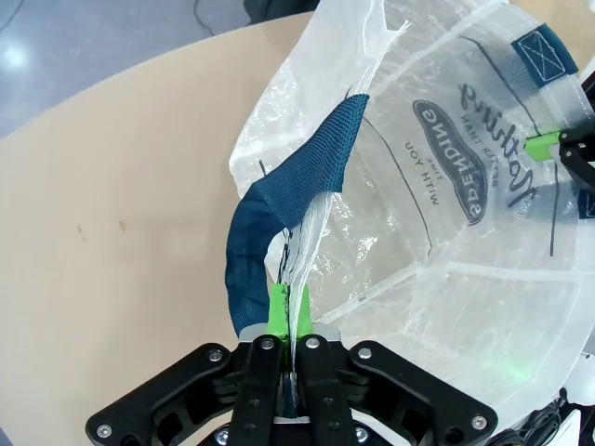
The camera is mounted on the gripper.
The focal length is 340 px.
Query: Estimate, in the real 3D scene, the distance from the spot at (x=217, y=209) to the spot at (x=173, y=91). Answer in centimetres. A rough figure will do.
Result: 16 cm
Query: Which is the more distant of the spot at (x=19, y=222) and the spot at (x=183, y=32)?
Result: the spot at (x=183, y=32)
Query: The spot at (x=183, y=32) and the spot at (x=181, y=69): distance in centimetres? A rough figure will do.
Result: 112 cm
Query: how far is the spot at (x=42, y=63) from the spot at (x=19, y=222) in real life
Answer in centimetres. A rough figure will do.
Result: 133 cm
Query: Distance of the spot at (x=66, y=208) from the lens in centimetres? A rough figure will do.
Result: 35 cm
Query: How far into the scene is the spot at (x=42, y=63), counting from the camera in centimetres? A rough figure will do.
Result: 109 cm
Query: Does the spot at (x=173, y=91) sit beyond the 57 cm mark from the camera? Reply YES or NO.
Result: NO
